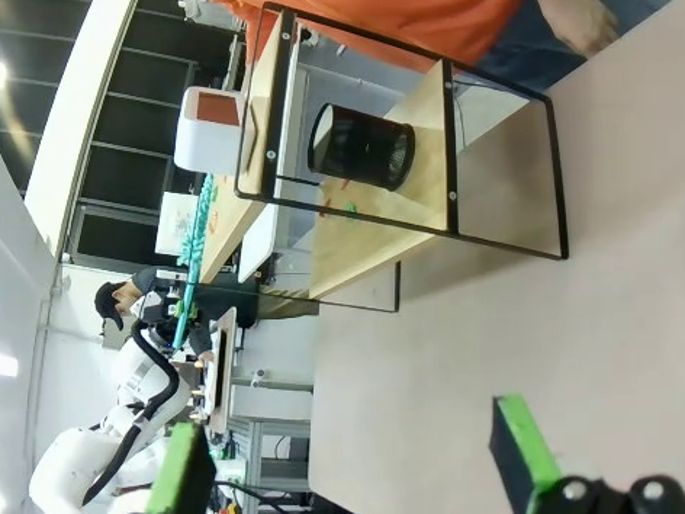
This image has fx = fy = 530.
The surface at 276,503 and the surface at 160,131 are 15 ft apart.
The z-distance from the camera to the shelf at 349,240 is 2 ft.
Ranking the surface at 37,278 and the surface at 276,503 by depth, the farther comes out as the surface at 37,278.
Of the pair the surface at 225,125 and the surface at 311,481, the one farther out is the surface at 311,481.
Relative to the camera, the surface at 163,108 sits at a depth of 19 ft.
